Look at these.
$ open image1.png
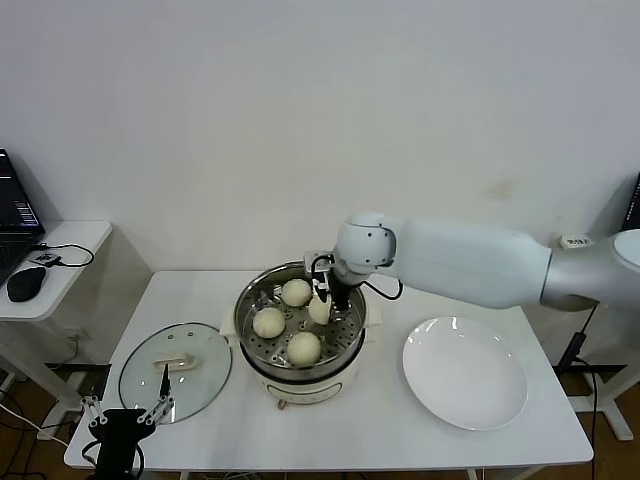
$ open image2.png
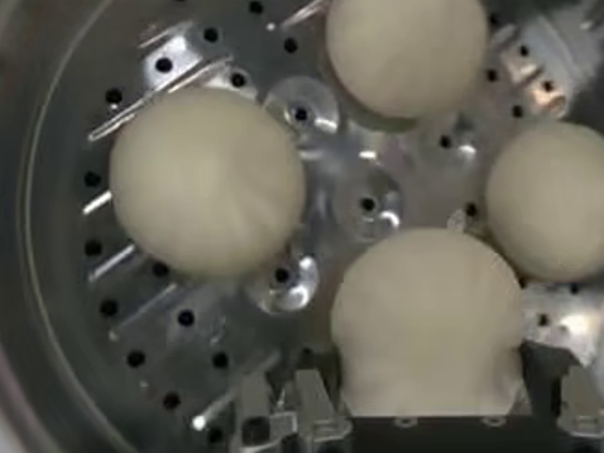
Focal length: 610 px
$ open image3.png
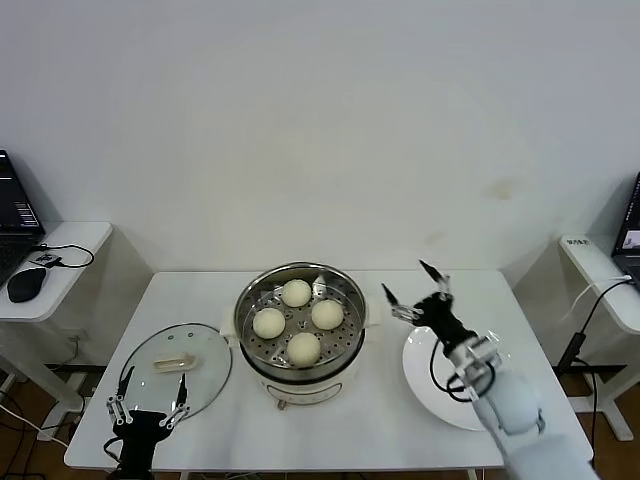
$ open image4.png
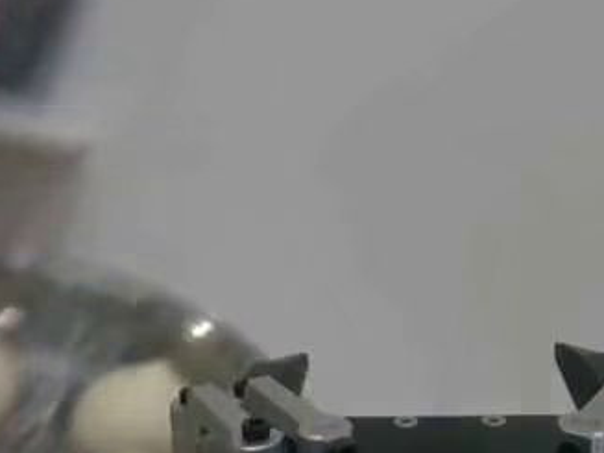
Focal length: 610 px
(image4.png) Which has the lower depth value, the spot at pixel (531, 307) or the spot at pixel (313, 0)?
spot at pixel (531, 307)
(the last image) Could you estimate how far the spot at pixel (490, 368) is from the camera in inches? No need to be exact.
21
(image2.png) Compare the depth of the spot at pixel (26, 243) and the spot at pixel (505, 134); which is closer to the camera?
spot at pixel (26, 243)
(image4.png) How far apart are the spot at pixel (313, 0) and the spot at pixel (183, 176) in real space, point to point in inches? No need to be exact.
11
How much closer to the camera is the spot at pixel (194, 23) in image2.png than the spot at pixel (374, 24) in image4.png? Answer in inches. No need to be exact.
16
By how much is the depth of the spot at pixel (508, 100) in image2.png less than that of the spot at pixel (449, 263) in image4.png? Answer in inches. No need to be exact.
11
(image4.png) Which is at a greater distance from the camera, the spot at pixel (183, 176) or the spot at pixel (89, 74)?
spot at pixel (89, 74)
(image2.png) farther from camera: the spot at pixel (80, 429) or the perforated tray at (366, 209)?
perforated tray at (366, 209)
